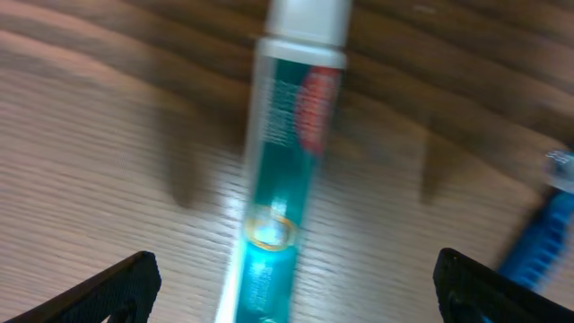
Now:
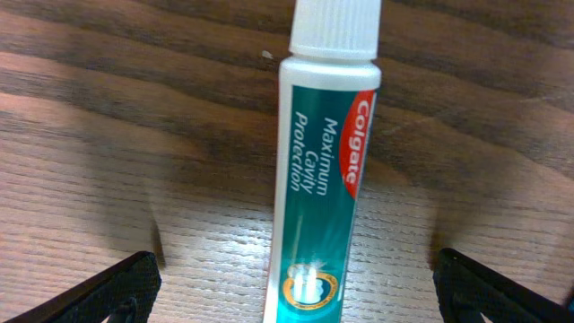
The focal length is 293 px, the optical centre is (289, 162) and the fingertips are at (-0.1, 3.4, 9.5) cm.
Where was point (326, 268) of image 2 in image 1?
[286, 214]
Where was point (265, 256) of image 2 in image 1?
[243, 209]
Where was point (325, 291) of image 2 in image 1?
[283, 234]
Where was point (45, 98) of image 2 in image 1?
[78, 51]
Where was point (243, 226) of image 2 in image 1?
[227, 181]
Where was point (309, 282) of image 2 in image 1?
[270, 223]
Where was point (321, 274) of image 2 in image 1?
[281, 218]
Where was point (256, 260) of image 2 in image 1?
[236, 213]
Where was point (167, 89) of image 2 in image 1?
[173, 55]
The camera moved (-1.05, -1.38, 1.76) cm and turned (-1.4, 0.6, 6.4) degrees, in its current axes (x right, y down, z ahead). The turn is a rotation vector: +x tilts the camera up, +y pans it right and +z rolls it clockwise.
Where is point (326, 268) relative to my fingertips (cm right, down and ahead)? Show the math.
Same point in image 1: (286, 214)
Lens distortion: small
Without the rotation = (286, 214) rotated by (1.4, -0.6, -6.4) degrees = (288, 207)
Shift in y = 207 − 268 = -61 px
Pixels from centre = 207 − 162 = 45 px
Depth = (focal length × move down − pixels from centre × move ahead) ÷ shift = (293 × (-1.38) − 45 × 1.76) ÷ (-61) = (-404.34 − 79.2) ÷ (-61) = -483.54 ÷ (-61) = 7.9 cm
Right of the camera = (x − centre x) × depth ÷ focal length = (326 − 289) × 7.9 ÷ 293 = 1.0 cm
Down from the camera = (y − centre y) × depth ÷ focal length = (268 − 162) × 7.9 ÷ 293 = 2.9 cm
Offset = (right, down, depth) − fingertips = (1.0, 2.9, 7.9) − (-0.1, 3.4, 9.5) = (1.1, -0.5, -1.6) cm
Would the fingertips close on that exact spot? maybe
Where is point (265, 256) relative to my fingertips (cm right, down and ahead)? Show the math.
Same point in image 1: (243, 209)
Lens distortion: small
Without the rotation = (243, 209) rotated by (1.4, -0.6, -6.4) degrees = (245, 207)
Shift in y = 207 − 256 = -49 px
Pixels from centre = 207 − 162 = 45 px
Depth = (focal length × move down − pixels from centre × move ahead) ÷ shift = (293 × (-1.38) − 45 × 1.76) ÷ (-49) = (-404.34 − 79.2) ÷ (-49) = -483.54 ÷ (-49) = 9.9 cm
Right of the camera = (x − centre x) × depth ÷ focal length = (265 − 289) × 9.9 ÷ 293 = -0.8 cm
Down from the camera = (y − centre y) × depth ÷ focal length = (256 − 162) × 9.9 ÷ 293 = 3.2 cm
Offset = (right, down, depth) − fingertips = (-0.8, 3.2, 9.9) − (-0.1, 3.4, 9.5) = (-0.7, -0.2, 0.4) cm
Would the fingertips close on that exact spot? yes
